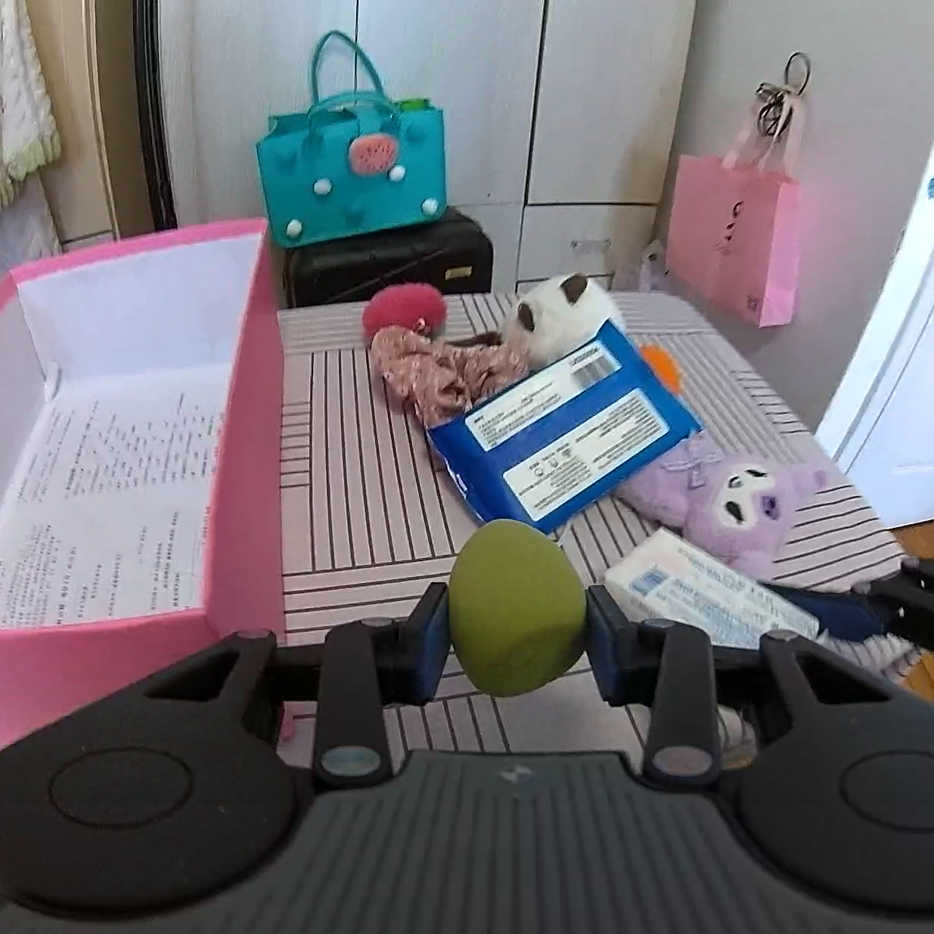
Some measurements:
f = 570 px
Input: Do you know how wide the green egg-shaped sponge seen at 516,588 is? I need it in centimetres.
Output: 3.4 cm, roughly.
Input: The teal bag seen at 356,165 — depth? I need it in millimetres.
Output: Depth: 749 mm.
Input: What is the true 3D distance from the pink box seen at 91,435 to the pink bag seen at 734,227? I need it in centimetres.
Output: About 100.2 cm, straight-line.
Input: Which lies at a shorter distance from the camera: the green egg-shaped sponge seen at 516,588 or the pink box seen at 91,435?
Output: The green egg-shaped sponge is nearer the lens.
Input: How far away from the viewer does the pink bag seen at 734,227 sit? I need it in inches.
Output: Roughly 35.6 in.
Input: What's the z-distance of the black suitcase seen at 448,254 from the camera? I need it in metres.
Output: It's roughly 0.899 m from the lens.
